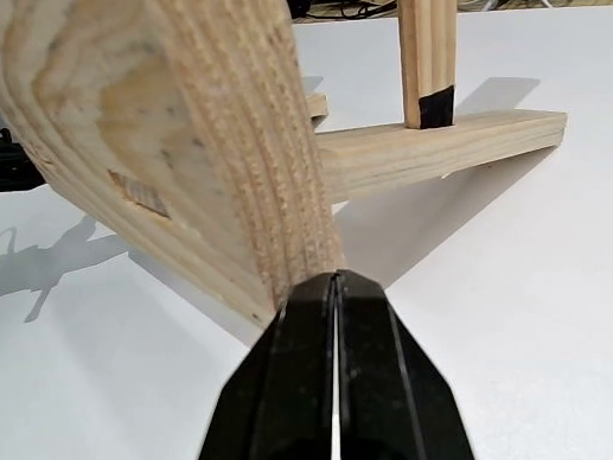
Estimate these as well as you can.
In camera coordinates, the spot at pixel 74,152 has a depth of 174 millimeters.
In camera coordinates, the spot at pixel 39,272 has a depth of 378 millimeters.
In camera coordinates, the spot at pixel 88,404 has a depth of 234 millimeters.
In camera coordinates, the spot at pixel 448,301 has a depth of 183 millimeters.
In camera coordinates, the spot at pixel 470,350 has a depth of 163 millimeters.
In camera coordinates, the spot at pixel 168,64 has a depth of 76 millimeters.
